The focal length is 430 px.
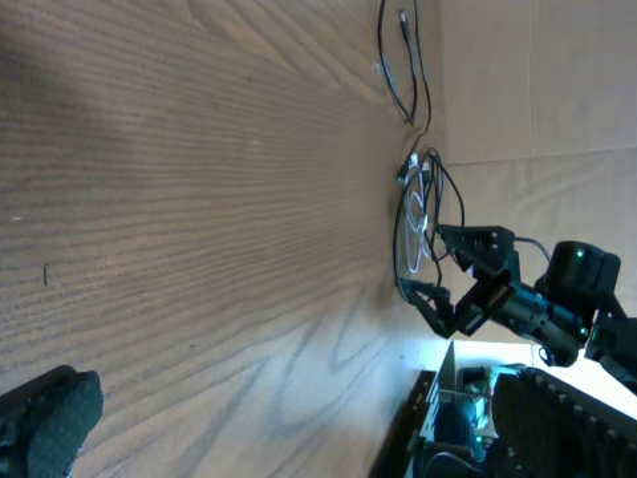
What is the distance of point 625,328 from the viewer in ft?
1.471

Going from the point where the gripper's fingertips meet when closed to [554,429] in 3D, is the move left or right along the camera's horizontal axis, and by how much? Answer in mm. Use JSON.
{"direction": "right", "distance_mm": 47}

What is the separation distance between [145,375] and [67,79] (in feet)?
0.378

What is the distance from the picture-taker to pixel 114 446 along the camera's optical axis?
15.7 cm

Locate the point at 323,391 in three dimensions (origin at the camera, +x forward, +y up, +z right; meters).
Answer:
(0.334, -0.118, 0.003)

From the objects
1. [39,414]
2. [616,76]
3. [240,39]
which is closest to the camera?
[39,414]

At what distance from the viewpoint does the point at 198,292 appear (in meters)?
0.204

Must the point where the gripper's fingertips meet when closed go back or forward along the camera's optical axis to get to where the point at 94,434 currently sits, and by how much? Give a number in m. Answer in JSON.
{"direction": "forward", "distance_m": 0.055}

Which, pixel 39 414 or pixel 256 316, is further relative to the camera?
pixel 256 316

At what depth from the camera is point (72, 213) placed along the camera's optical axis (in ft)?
0.473

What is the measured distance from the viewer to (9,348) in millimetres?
124

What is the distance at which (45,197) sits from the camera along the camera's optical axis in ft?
0.444

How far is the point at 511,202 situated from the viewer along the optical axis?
92.0 cm

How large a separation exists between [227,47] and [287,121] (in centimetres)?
7.1

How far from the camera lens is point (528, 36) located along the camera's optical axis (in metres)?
0.862

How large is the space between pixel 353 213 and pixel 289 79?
0.494 feet

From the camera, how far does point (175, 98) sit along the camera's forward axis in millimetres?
192

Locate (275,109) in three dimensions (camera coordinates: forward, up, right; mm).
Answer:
(275, 83, -28)

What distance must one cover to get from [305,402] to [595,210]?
31.49 inches

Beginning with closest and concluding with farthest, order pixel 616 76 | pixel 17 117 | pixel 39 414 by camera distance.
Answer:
pixel 39 414
pixel 17 117
pixel 616 76

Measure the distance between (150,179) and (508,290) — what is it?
399mm

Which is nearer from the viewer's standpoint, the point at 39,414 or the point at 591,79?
the point at 39,414

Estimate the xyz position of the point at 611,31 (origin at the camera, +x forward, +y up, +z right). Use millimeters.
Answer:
(808, 381, 535)

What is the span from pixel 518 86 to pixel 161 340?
913 millimetres

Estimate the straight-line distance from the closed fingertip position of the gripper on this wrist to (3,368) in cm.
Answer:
9.3

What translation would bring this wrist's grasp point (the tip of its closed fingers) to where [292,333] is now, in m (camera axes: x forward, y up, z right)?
(0.195, -0.030, -0.013)
